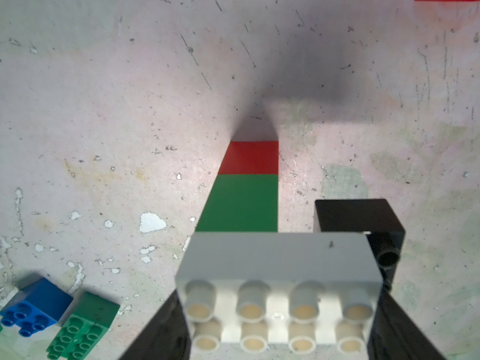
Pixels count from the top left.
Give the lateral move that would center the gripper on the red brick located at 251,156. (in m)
left: 0.014 m
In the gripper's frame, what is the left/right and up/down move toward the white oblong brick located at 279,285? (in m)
right: 0.001 m, then up: 0.028 m
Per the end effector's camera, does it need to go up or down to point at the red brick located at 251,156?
up
